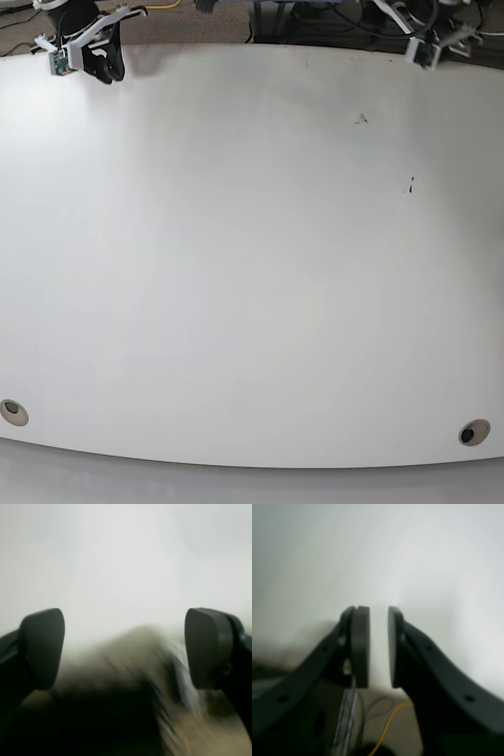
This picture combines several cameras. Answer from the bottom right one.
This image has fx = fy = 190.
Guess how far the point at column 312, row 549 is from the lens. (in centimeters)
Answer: 17.4cm.
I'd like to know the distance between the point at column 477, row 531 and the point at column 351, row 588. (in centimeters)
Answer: About 11.4cm apart.
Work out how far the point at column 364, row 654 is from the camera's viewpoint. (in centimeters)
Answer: Around 8.9cm.
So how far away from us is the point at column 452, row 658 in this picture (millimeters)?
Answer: 143mm, roughly.
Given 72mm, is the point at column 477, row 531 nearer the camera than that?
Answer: no
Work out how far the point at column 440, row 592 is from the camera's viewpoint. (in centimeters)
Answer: About 15.2cm from the camera.
